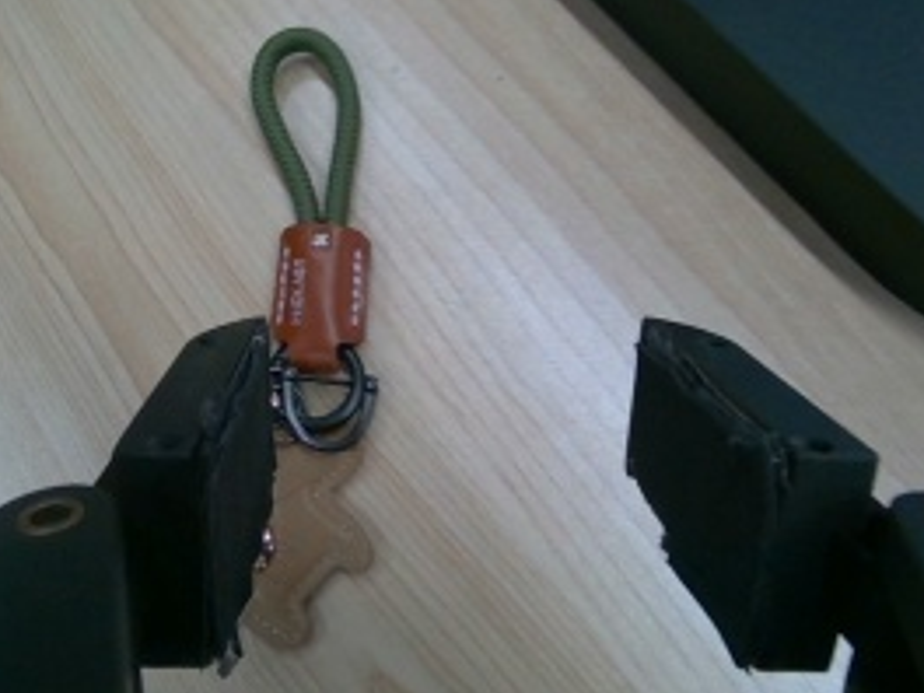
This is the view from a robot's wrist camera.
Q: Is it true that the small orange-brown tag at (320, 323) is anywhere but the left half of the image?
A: No
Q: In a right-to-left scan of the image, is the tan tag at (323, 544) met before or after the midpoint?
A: After
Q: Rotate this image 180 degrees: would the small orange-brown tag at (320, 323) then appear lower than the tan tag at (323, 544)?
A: Yes
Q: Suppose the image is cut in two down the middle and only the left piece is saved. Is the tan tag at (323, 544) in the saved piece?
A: Yes
